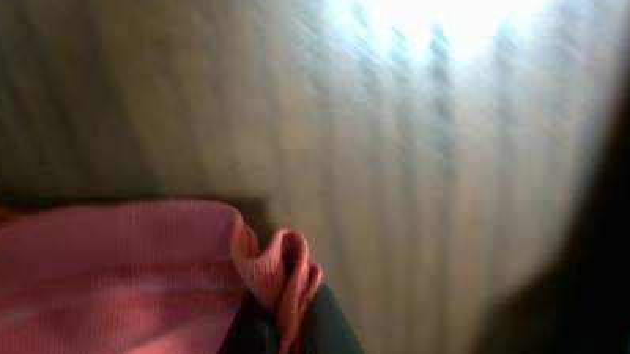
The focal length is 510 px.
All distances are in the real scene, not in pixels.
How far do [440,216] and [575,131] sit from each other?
29 millimetres

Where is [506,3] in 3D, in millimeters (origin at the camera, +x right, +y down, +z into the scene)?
(29, -26, 76)

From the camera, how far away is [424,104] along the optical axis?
84mm

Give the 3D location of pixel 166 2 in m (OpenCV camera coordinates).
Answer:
(-0.019, -0.023, 0.064)

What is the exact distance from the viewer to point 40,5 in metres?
0.061

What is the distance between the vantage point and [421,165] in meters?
0.092

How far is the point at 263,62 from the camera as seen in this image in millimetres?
73

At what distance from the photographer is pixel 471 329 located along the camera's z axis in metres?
0.128

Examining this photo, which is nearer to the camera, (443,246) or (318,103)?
(318,103)

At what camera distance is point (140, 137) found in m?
0.076

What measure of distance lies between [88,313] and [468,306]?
8.2 cm

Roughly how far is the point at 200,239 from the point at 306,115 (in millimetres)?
28

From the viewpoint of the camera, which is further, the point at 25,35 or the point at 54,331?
the point at 54,331

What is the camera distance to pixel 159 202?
8.3 cm

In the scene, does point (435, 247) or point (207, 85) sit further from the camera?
point (435, 247)

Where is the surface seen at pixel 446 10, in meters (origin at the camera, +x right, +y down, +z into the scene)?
(0.019, -0.025, 0.075)

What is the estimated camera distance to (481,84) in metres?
0.084

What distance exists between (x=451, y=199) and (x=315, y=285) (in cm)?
3.0

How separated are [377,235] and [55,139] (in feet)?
0.195

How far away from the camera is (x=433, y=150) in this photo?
91 mm

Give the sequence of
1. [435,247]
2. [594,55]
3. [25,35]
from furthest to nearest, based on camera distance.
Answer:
1. [435,247]
2. [594,55]
3. [25,35]

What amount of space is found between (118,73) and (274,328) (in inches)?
1.83

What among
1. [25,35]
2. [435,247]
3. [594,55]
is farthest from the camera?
[435,247]
